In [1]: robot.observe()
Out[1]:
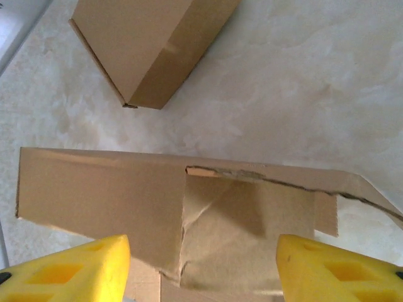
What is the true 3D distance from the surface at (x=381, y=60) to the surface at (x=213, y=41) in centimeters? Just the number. 15.1
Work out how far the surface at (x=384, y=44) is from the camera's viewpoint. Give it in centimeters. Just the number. 18.1
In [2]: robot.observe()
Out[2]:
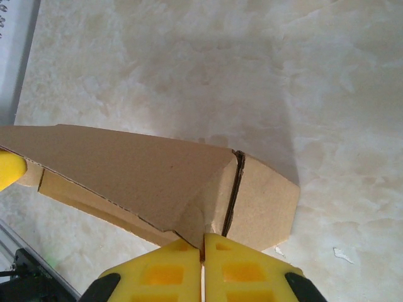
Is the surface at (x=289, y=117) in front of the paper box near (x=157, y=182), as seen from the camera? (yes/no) No
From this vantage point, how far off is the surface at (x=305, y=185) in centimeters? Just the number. 23.1
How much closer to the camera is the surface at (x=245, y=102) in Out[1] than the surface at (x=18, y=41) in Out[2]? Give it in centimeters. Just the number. 33.7
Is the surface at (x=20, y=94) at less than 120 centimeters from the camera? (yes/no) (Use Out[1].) Yes
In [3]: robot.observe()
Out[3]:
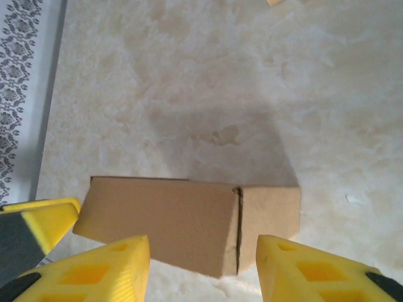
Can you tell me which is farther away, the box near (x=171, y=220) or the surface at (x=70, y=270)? box near (x=171, y=220)
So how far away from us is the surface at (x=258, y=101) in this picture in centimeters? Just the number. 30.9
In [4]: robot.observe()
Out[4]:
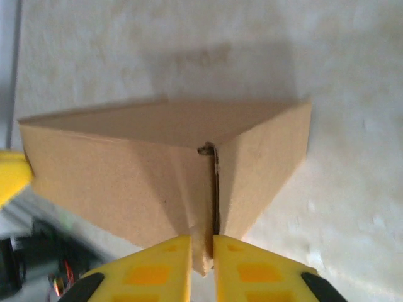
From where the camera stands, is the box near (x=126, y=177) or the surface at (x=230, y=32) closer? box near (x=126, y=177)
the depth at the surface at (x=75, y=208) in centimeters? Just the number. 14.3
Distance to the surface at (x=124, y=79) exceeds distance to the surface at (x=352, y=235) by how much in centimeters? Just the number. 15.1
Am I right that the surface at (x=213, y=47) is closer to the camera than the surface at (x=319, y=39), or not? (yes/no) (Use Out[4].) No
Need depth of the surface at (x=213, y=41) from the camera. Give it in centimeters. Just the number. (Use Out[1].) 25.7
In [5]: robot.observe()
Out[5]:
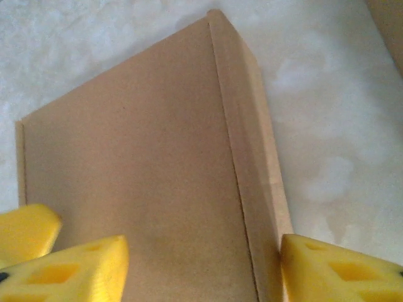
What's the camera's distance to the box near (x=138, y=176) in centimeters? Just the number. 10.9
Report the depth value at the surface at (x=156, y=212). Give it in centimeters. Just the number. 10.2
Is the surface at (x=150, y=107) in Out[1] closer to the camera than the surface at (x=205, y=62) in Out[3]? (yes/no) Yes
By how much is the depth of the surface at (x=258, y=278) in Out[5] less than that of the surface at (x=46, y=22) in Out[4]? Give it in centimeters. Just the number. 39.1
